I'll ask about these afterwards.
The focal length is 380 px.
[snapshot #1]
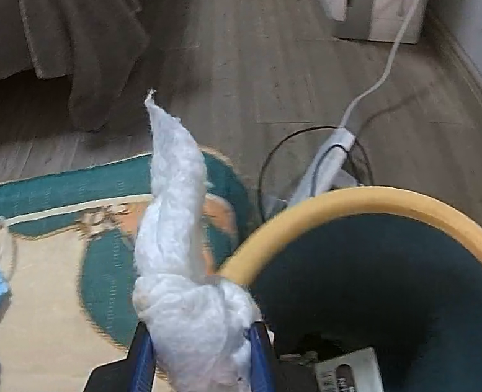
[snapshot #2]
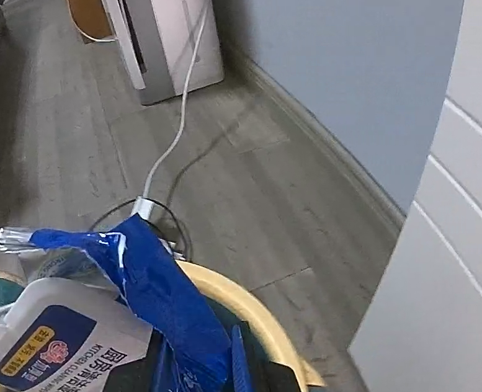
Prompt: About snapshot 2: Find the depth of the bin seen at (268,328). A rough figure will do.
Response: Approx. 263 mm.

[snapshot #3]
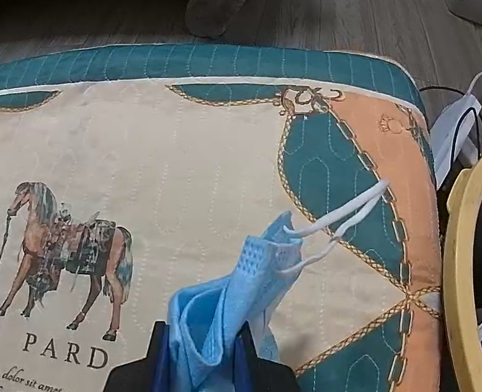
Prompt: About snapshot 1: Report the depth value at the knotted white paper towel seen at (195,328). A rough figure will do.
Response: Approx. 103 mm.

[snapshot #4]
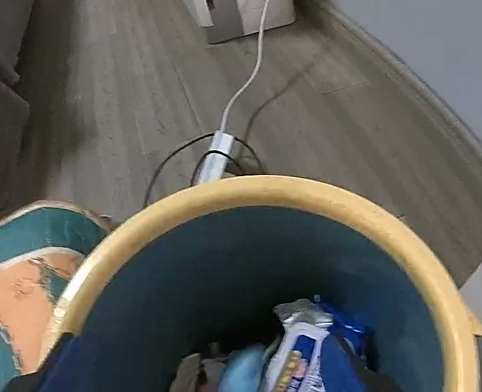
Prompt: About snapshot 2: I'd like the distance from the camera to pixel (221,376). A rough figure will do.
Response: Approx. 118 mm.

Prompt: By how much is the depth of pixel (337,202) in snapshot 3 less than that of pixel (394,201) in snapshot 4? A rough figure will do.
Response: 305 mm.

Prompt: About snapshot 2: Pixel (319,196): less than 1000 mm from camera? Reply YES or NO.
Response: YES.

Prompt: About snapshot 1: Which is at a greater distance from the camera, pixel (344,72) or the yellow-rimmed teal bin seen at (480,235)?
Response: Pixel (344,72).

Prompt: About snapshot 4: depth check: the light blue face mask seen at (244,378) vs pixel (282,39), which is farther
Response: Pixel (282,39).

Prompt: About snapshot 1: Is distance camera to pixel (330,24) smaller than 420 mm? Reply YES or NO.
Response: NO.

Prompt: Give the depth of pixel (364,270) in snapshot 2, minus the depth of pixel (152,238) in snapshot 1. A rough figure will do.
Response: 475 mm.

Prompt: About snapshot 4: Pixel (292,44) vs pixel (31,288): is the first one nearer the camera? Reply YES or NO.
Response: NO.

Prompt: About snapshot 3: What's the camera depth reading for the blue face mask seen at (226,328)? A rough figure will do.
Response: Approx. 105 mm.

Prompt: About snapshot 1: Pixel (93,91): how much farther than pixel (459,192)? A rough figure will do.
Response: Approx. 113 mm.

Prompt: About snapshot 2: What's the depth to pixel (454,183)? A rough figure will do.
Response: Approx. 215 mm.

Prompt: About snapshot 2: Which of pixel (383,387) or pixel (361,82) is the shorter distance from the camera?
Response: Pixel (383,387).

